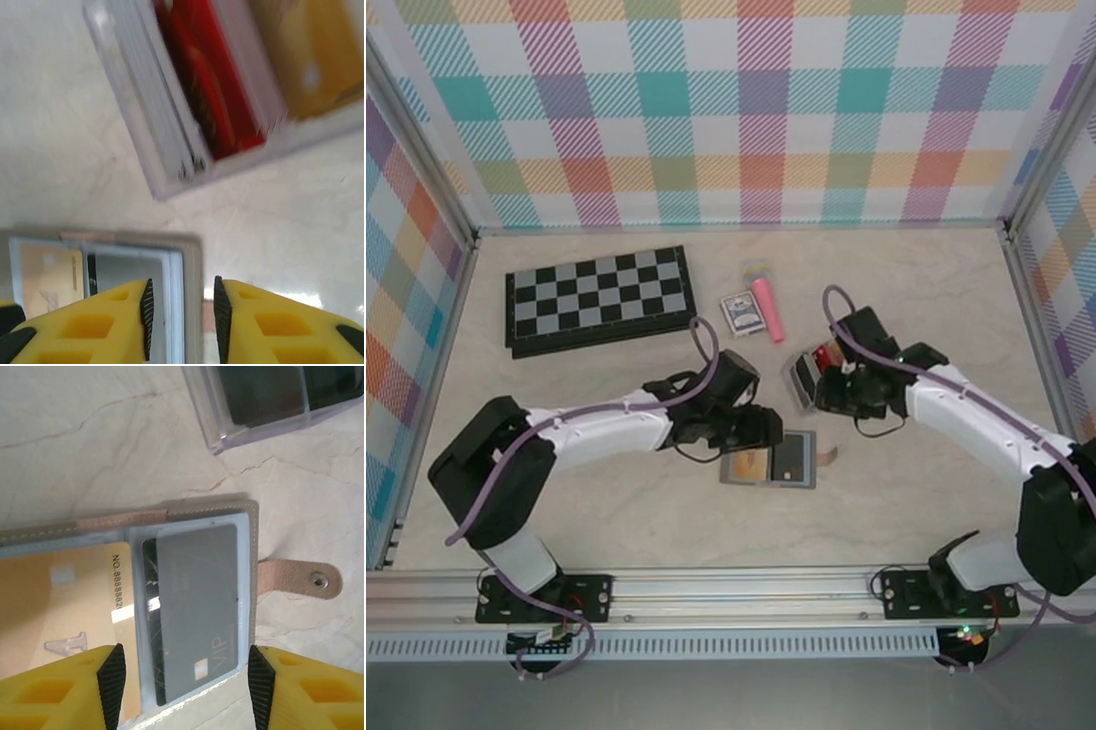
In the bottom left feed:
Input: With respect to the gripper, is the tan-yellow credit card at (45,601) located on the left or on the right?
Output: left
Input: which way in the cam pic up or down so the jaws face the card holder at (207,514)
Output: up
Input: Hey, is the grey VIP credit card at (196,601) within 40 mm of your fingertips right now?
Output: No.
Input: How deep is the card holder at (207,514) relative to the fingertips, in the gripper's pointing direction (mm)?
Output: 82
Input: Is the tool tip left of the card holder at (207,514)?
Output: Yes.
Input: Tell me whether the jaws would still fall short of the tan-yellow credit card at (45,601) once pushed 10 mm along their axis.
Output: Yes.
